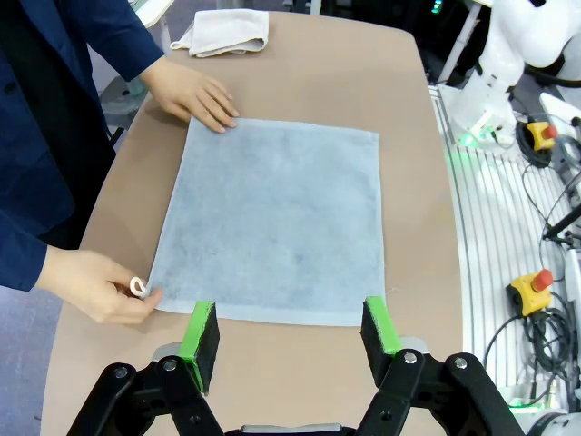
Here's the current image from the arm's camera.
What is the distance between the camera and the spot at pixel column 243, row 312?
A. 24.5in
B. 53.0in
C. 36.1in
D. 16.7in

D. 16.7in

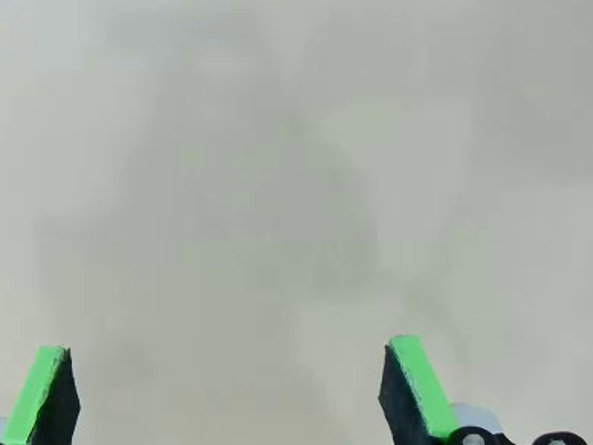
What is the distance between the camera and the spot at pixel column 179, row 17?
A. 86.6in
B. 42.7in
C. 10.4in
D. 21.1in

C. 10.4in

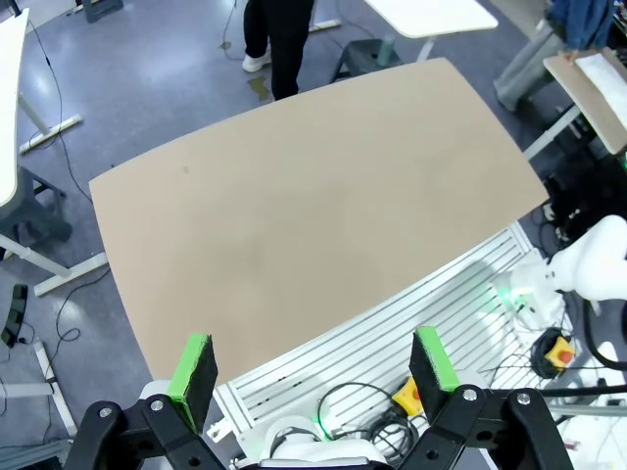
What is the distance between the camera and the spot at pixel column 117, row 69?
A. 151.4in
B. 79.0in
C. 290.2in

B. 79.0in

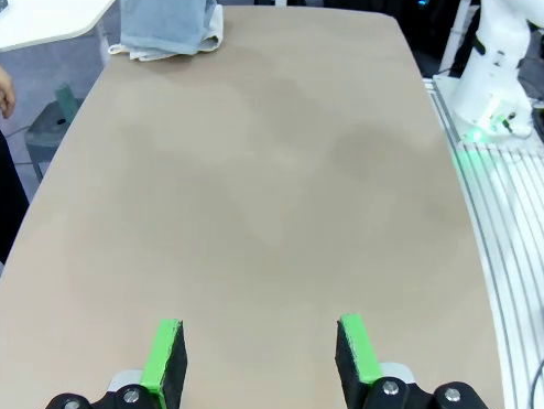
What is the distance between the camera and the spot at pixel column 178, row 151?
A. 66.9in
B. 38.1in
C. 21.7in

C. 21.7in

